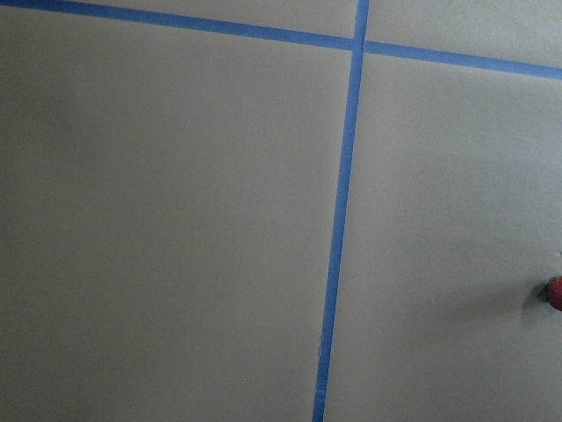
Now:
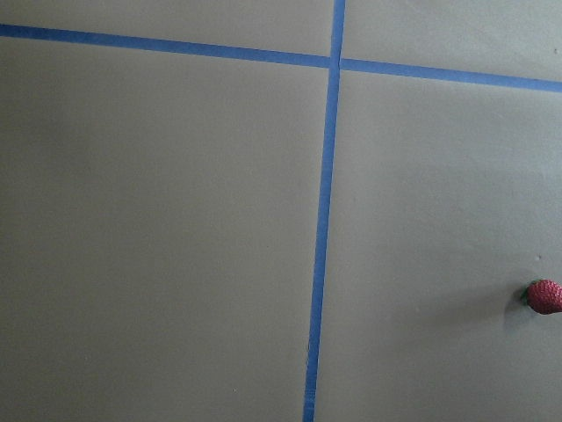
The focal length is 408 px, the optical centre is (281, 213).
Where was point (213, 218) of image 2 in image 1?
[228, 203]
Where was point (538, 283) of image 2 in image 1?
[559, 279]
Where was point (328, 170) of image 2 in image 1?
[348, 157]
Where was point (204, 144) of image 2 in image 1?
[220, 126]
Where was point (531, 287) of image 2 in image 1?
[551, 283]
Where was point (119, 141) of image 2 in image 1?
[133, 121]
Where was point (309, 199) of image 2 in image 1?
[327, 186]
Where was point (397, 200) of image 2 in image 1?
[417, 190]
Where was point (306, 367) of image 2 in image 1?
[319, 358]
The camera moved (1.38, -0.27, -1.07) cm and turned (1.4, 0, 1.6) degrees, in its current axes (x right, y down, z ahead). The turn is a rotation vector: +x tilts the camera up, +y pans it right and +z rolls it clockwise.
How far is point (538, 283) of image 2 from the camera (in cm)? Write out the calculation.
In image 1: (559, 279)
Lens distortion: small
With the camera's turn undone = (559, 279) rotated by (-1.4, 0, -1.6) degrees = (562, 281)
Disparity in x = 562 − 538 = 24 px
Pixels from centre = 562 − 281 = 281 px
Depth = (focal length × move right − pixels from centre × move ahead) ÷ disparity = (408 × 1.38 − 281 × (-1.07)) ÷ 24 = (563.04 − (-300.67)) ÷ 24 = 863.71 ÷ 24 = 36.0 cm
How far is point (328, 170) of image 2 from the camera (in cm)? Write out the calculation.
In image 1: (348, 157)
Lens distortion: small
With the camera's turn undone = (348, 157) rotated by (-1.4, 0, -1.6) degrees = (346, 165)
Disparity in x = 346 − 328 = 18 px
Pixels from centre = 346 − 281 = 65 px
Depth = (focal length × move right − pixels from centre × move ahead) ÷ disparity = (408 × 1.38 − 65 × (-1.07)) ÷ 18 = (563.04 − (-69.55)) ÷ 18 = 632.59 ÷ 18 = 35.1 cm
